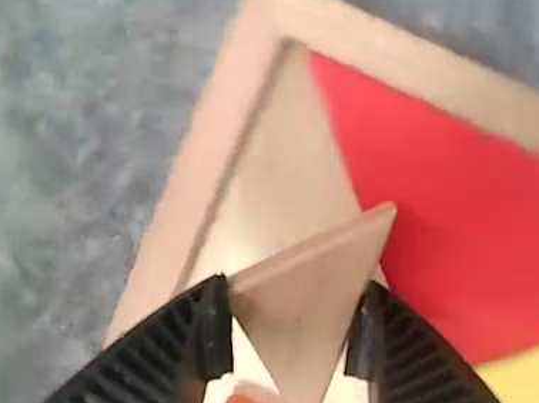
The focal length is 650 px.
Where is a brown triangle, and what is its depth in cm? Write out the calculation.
Location: (294, 299)
Opposite edges: (237, 275), (350, 319)
Span in pixels = sqrt((350 - 237)^2 + (319 - 275)^2) = 121 px
Actual span ≈ 2.3 cm
Distance = focal length * actual span / span in pixels = 650 * 2.3 / 121 = 12.4 cm
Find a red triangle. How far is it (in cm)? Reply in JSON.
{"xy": [514, 249], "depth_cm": 12.1}
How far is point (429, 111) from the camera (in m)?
0.12
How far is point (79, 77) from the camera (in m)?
0.13
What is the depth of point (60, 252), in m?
0.14
